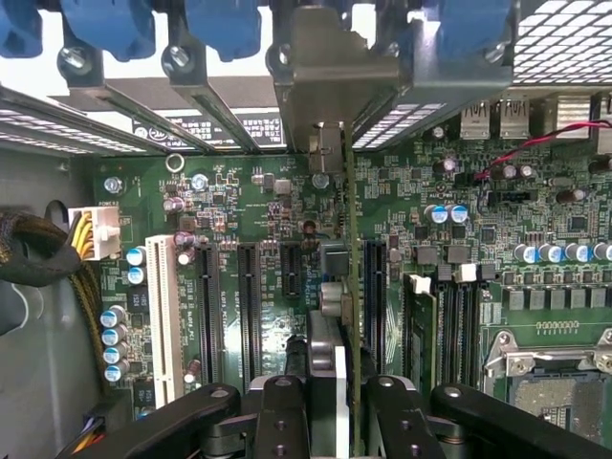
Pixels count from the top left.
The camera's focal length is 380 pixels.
| est. distance the point at (456,344) to the point at (582,239) (cm) | 8.3 |
| further back: the point at (143,221) or the point at (124,433) | point at (143,221) |
| distance from camera to the point at (295,86) (cm) | 7.9 |
| farthest of the point at (107,80) and the point at (456,344) | point at (456,344) |
